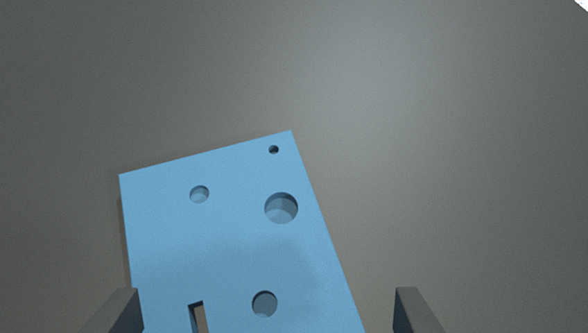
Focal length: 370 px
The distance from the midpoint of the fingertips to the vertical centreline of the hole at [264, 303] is 0.2 in.
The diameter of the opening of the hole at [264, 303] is 0.4 in.
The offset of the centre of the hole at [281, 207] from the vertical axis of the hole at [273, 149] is 1.1 in.
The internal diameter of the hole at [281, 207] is 0.5 in.
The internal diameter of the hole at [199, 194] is 0.3 in.
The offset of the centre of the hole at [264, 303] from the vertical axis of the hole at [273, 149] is 2.5 in.
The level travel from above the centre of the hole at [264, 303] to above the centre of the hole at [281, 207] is 1.5 in.
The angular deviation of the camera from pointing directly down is 27°.
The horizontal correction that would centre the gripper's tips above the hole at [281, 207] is 1.6 in.
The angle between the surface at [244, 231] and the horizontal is 0°.
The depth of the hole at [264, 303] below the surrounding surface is 0.3 in.
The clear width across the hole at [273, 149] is 0.2 in.
